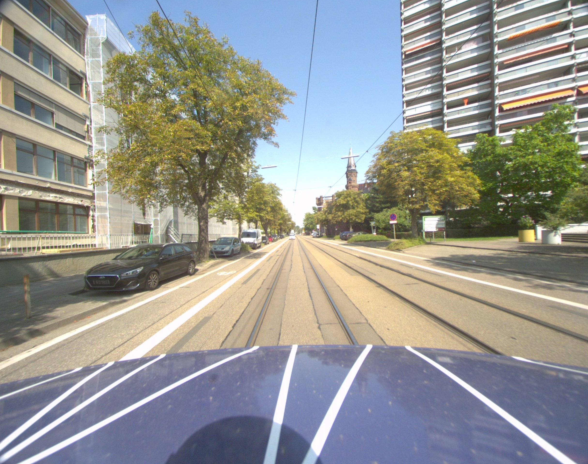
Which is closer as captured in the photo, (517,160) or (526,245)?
(526,245)

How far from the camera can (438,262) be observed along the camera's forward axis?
1134cm

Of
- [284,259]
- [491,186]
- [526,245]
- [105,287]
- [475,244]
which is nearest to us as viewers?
[105,287]

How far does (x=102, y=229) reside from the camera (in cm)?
2168

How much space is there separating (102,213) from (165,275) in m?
20.0

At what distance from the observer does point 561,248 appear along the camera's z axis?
501 inches

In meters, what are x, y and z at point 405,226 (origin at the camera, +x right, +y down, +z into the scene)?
(17.98, -0.78, 35.54)

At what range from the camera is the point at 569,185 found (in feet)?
70.4

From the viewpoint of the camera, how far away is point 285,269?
411 inches

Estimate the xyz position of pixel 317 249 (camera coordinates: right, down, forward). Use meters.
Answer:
(2.28, 1.69, 21.02)

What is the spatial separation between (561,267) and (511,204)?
77.5ft

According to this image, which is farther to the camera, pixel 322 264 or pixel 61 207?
pixel 61 207

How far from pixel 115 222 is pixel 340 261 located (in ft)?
70.9

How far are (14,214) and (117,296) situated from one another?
16.3 metres

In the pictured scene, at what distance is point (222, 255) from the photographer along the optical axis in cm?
1637

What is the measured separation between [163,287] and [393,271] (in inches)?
349

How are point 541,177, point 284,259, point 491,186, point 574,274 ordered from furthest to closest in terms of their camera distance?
point 491,186
point 541,177
point 284,259
point 574,274

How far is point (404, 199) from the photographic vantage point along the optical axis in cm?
2093

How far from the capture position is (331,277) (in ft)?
26.5

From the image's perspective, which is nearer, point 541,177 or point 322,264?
point 322,264

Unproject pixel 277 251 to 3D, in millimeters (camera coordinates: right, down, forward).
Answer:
(-1633, 1891, 21311)

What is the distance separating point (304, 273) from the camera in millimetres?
9226

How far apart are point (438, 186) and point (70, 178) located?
32149 mm
